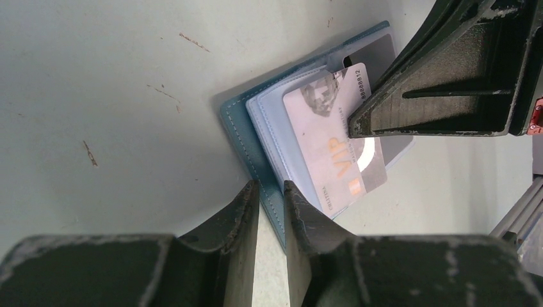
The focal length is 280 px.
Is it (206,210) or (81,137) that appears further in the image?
(206,210)

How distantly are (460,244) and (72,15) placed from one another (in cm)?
13.7

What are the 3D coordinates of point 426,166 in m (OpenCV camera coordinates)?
(0.149, 0.012, 0.266)

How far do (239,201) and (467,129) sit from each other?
0.133 meters

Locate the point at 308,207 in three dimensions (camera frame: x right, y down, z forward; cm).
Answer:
(1.3, 2.0, 10.3)

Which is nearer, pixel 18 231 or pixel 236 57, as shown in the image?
pixel 18 231

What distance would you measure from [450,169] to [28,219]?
34.5 centimetres

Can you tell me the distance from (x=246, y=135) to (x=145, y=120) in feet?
0.159

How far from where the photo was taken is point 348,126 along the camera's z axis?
17.1cm

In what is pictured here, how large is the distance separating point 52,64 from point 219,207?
0.091m

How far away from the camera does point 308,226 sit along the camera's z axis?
85 mm

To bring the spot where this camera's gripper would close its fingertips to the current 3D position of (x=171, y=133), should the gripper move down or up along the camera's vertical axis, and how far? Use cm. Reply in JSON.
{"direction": "up", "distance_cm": 2.7}

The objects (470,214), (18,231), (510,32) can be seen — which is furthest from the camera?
(470,214)

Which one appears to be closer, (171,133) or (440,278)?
(440,278)

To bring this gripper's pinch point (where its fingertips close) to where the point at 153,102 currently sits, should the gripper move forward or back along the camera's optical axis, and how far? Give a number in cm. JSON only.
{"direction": "back", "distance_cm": 2.8}

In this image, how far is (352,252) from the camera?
0.033 metres

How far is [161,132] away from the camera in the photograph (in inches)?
4.86

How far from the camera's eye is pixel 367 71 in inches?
7.24

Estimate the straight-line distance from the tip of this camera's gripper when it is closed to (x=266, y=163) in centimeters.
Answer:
1.3

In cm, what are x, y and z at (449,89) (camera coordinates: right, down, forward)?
(9.6, -3.6, 14.9)

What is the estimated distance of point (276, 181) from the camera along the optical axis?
15.5 cm

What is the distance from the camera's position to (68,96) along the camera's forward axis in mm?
104

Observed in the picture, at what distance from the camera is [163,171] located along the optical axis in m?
0.125

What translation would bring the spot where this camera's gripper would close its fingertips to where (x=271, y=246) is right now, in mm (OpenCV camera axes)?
(1, 37, 14)

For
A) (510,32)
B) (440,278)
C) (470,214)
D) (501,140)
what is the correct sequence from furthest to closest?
(501,140)
(470,214)
(510,32)
(440,278)

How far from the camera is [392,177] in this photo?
233mm

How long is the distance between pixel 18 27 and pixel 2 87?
0.022 m
